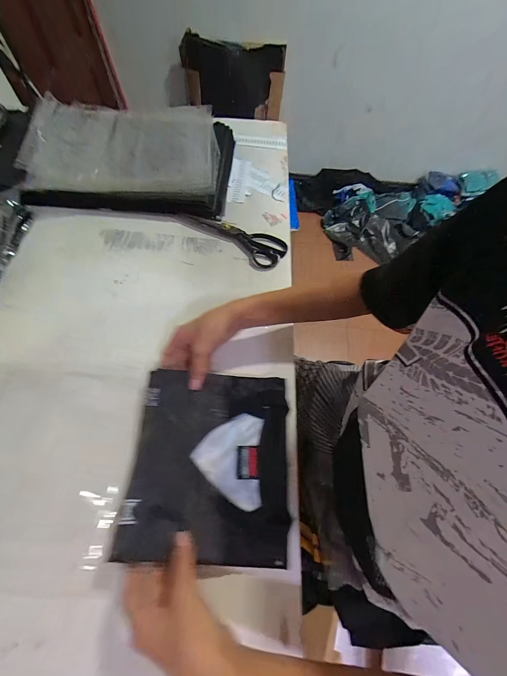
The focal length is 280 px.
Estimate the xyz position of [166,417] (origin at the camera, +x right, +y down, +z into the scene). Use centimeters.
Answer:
(-12.3, 11.1, 39.4)

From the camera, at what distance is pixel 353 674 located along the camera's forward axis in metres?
0.257

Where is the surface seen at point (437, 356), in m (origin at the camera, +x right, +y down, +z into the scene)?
(0.185, 0.018, 0.287)

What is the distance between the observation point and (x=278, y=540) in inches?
13.48

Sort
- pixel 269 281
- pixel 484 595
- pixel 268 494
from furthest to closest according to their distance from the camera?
pixel 269 281 > pixel 268 494 > pixel 484 595

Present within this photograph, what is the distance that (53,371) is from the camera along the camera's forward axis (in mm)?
432

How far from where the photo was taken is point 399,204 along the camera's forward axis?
1.679 meters

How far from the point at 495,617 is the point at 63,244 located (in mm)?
743

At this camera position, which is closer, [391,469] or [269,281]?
[391,469]

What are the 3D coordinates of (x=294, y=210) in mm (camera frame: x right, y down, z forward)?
(246, -775, 1714)

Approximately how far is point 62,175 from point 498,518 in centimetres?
78.9

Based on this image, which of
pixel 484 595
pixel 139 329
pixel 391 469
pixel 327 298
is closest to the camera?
pixel 484 595

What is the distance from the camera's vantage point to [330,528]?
398 mm

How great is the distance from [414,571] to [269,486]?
0.172m

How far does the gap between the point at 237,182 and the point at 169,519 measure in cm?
64.7

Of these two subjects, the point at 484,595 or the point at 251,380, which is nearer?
the point at 484,595

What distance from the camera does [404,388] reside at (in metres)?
0.319

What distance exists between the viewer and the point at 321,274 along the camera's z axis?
170.8cm

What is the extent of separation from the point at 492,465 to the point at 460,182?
6.839ft

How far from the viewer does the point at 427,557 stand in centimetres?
24.8

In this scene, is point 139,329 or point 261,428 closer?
point 261,428

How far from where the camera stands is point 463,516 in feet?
0.735

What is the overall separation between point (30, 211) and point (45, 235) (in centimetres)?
7.1
